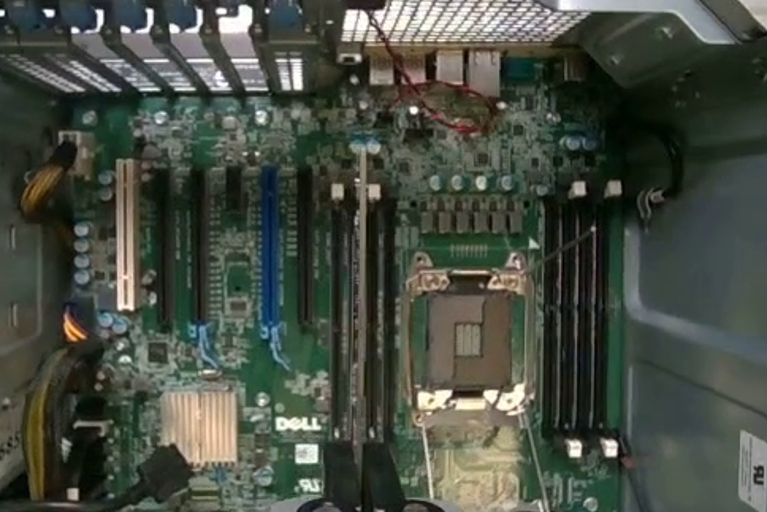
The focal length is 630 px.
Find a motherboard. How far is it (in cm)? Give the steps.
Location: (328, 265)
Endpoints: (92, 310), (618, 291)
Apparent span = √((618 - 92)² + (310 - 291)²) = 526 px
Real span ≈ 30.8 cm
Distance = focal length · real span / apparent span = 630 · 30.8 / 526 = 36.9 cm
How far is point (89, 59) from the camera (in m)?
0.284
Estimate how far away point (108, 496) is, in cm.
36.7
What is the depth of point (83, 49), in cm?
26.8
